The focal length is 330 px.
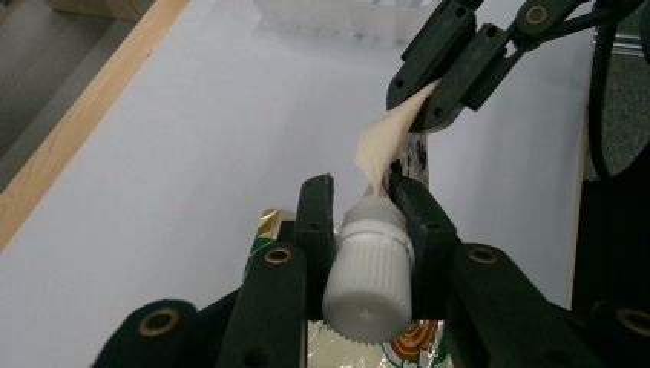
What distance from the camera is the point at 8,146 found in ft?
4.238

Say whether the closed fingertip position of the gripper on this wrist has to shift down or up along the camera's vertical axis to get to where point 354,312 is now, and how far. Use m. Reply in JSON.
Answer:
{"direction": "down", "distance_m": 0.021}

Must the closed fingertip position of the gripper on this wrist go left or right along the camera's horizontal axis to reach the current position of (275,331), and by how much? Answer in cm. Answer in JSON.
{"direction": "left", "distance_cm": 1.8}

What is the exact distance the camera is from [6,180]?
1.216 m

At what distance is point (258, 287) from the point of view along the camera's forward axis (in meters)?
0.064

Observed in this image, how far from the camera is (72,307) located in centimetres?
29.9

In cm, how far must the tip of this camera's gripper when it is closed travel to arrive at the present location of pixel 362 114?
23.8

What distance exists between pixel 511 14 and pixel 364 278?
402mm

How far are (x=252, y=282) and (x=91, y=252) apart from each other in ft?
1.102

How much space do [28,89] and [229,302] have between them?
1.895m

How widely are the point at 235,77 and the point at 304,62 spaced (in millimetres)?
83

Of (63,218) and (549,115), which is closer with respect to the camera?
(549,115)

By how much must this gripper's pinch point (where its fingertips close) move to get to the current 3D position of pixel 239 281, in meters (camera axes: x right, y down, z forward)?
(-0.082, 0.075, 0.170)

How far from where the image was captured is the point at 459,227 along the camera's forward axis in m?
0.273

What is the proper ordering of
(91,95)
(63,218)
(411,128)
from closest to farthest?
1. (411,128)
2. (63,218)
3. (91,95)

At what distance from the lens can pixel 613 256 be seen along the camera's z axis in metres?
0.306

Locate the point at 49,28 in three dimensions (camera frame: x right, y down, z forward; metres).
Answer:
(-1.328, -0.752, 1.593)

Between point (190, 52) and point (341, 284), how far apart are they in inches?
17.02

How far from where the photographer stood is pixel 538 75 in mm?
322

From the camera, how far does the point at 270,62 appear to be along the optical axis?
0.390 meters

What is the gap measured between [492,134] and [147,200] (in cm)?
34.0

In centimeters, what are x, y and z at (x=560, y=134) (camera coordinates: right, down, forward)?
(20.9, -4.4, 29.3)

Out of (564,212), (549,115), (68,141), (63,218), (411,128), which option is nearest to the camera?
(411,128)

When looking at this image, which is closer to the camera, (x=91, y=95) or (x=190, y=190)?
(x=190, y=190)

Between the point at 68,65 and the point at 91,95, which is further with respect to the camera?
the point at 68,65

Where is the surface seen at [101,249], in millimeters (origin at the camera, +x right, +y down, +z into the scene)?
(-216, 63, 320)

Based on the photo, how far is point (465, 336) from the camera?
0.220 ft
